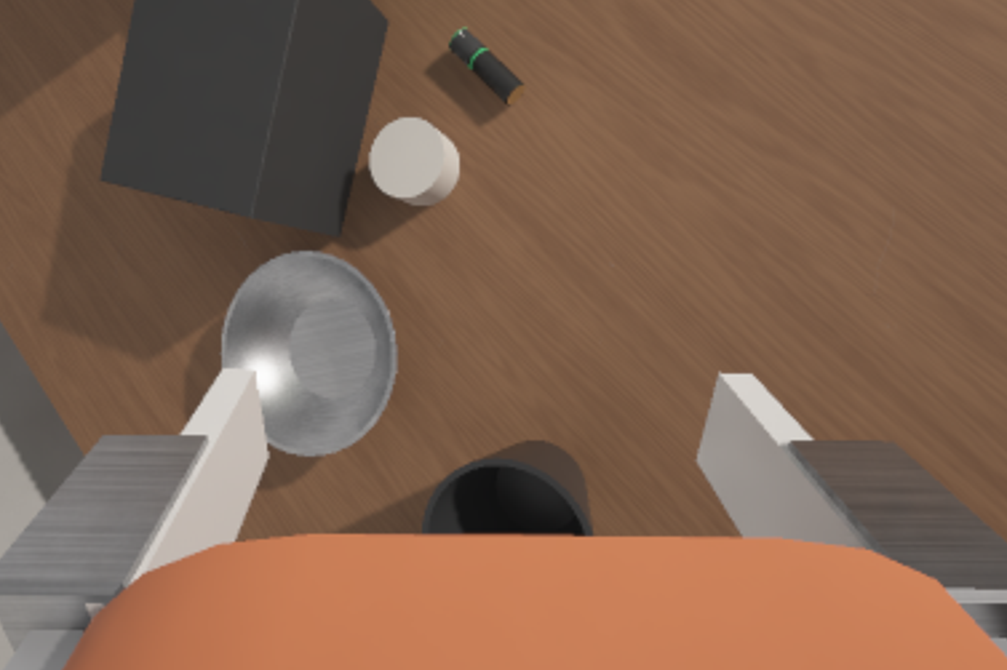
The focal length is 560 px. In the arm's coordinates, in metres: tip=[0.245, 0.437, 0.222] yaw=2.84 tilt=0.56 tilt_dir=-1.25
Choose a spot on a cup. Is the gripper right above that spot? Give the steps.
Cup: at (514, 495)
Going straight down, the gripper lands at: (582, 343)
Error right in the picture ~ -0.037 m
Error up in the picture ~ -0.086 m
Picture right, in the arm's axes = (cos(yaw), sin(yaw)) = (cos(2.84), sin(2.84)) = (-0.955, 0.297)
Picture up, in the arm's axes = (-sin(yaw), cos(yaw)) = (-0.297, -0.955)
Move = error right * picture right + error up * picture up = -0.037 * (-0.955, 0.297) + (-0.086) * (-0.297, -0.955) = (0.061, 0.071) m
Goal = tip + move = (0.245, 0.437) + (0.061, 0.071) = (0.306, 0.508) m
Distance to move = sqrt(0.061**2 + 0.071**2) = 0.094 m
Lined up (within 0.02 m)? 0.094 >= 0.02, so no
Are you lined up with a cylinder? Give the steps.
Cylinder: at (415, 161)
Going straight down, the gripper lands at: (582, 343)
Error right in the picture ~ -0.087 m
Error up in the picture ~ 0.099 m
Picture right, in the arm's axes = (cos(yaw), sin(yaw)) = (cos(2.84), sin(2.84)) = (-0.955, 0.297)
Picture up, in the arm's axes = (-sin(yaw), cos(yaw)) = (-0.297, -0.955)
Move = error right * picture right + error up * picture up = -0.087 * (-0.955, 0.297) + 0.099 * (-0.297, -0.955) = (0.054, -0.120) m
Goal = tip + move = (0.245, 0.437) + (0.054, -0.120) = (0.299, 0.317) m
Distance to move = sqrt(0.054**2 + (-0.120)**2) = 0.132 m
Lined up (within 0.02 m)? 0.132 >= 0.02, so no
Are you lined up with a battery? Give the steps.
Battery: at (487, 65)
Going straight down, the gripper lands at: (582, 343)
Error right in the picture ~ -0.051 m
Error up in the picture ~ 0.153 m
Picture right, in the arm's axes = (cos(yaw), sin(yaw)) = (cos(2.84), sin(2.84)) = (-0.955, 0.297)
Picture up, in the arm's axes = (-sin(yaw), cos(yaw)) = (-0.297, -0.955)
Move = error right * picture right + error up * picture up = -0.051 * (-0.955, 0.297) + 0.153 * (-0.297, -0.955) = (0.003, -0.161) m
Goal = tip + move = (0.245, 0.437) + (0.003, -0.161) = (0.248, 0.276) m
Distance to move = sqrt(0.003**2 + (-0.161)**2) = 0.161 m
Lined up (within 0.02 m)? 0.161 >= 0.02, so no
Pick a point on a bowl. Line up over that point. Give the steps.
Bowl: at (313, 351)
Going straight down, the gripper lands at: (582, 343)
Error right in the picture ~ -0.167 m
Error up in the picture ~ -0.010 m
Picture right, in the arm's axes = (cos(yaw), sin(yaw)) = (cos(2.84), sin(2.84)) = (-0.955, 0.297)
Picture up, in the arm's axes = (-sin(yaw), cos(yaw)) = (-0.297, -0.955)
Move = error right * picture right + error up * picture up = -0.167 * (-0.955, 0.297) + (-0.010) * (-0.297, -0.955) = (0.162, -0.040) m
Goal = tip + move = (0.245, 0.437) + (0.162, -0.040) = (0.407, 0.397) m
Distance to move = sqrt(0.162**2 + (-0.040)**2) = 0.167 m
Lined up before moving (within 0.02 m)? 0.167 >= 0.02, so no
